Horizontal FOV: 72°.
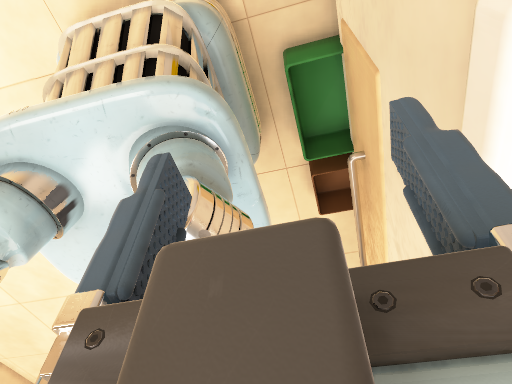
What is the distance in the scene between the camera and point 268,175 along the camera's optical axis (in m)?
1.247

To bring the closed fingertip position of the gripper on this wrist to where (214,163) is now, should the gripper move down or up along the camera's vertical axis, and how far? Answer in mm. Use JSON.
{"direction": "up", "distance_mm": 25}

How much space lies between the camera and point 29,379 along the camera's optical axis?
2382 millimetres

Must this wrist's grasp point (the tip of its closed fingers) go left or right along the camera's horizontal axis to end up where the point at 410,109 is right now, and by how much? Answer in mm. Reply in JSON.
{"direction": "right", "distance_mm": 46}

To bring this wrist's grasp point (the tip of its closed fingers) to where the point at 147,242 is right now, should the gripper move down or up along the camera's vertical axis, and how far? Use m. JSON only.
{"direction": "down", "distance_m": 0.034}

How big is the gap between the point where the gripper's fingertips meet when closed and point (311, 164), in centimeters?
99.7

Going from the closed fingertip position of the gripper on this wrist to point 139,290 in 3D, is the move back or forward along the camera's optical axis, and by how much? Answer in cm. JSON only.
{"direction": "back", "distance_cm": 4.6}

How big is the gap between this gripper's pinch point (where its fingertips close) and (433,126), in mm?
63

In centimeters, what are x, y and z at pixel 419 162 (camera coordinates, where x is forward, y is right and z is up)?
(10.9, 5.1, 0.9)

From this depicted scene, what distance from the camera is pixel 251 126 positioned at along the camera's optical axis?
0.960 metres

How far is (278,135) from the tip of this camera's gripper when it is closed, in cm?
100.2

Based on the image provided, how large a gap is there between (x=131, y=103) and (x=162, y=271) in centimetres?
53.1

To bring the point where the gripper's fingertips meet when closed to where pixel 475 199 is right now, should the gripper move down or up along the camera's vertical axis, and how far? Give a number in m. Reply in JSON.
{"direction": "down", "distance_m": 0.019}

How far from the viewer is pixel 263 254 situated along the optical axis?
0.053m

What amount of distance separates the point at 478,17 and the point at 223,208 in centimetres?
31.2

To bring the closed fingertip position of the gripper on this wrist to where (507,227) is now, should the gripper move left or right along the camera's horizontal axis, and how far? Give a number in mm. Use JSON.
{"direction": "right", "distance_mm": 46}

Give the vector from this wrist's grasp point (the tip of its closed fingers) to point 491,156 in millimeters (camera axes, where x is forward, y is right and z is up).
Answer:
(52, 130, 4)

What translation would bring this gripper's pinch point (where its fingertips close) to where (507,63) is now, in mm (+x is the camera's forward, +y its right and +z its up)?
(18, 115, 47)

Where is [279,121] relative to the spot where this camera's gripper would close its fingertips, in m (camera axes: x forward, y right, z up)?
(0.954, 0.064, 0.207)

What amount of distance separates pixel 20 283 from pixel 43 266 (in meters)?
0.211
